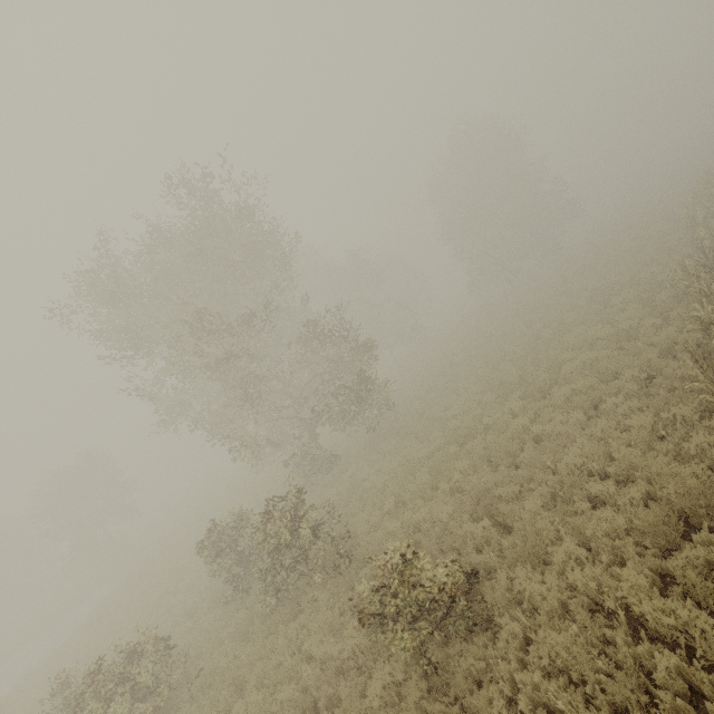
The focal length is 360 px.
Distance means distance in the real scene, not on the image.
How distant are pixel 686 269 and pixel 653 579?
11.7 m

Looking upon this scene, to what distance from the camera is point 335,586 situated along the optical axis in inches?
391

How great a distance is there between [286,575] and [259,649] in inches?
68.7

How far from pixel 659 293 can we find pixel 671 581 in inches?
548

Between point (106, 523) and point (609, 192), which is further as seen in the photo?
point (609, 192)

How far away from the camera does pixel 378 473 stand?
615 inches

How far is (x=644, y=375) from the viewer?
32.6 feet

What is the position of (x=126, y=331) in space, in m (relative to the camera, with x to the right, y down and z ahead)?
(-11.42, -1.24, 17.70)

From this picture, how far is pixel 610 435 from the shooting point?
8.77 m

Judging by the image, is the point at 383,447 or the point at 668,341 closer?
the point at 668,341

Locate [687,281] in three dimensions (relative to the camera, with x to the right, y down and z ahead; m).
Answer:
(10.69, -2.43, 11.54)

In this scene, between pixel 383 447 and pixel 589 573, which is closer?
pixel 589 573

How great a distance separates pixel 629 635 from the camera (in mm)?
4988

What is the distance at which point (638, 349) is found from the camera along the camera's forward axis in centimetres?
1149

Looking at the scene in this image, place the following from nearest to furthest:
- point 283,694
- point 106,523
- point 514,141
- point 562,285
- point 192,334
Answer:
point 283,694 → point 192,334 → point 562,285 → point 106,523 → point 514,141

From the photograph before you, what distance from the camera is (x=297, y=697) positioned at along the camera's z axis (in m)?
6.99

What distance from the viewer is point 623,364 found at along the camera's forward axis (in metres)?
11.6

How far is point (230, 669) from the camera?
380 inches

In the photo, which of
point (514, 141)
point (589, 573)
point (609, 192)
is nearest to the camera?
point (589, 573)
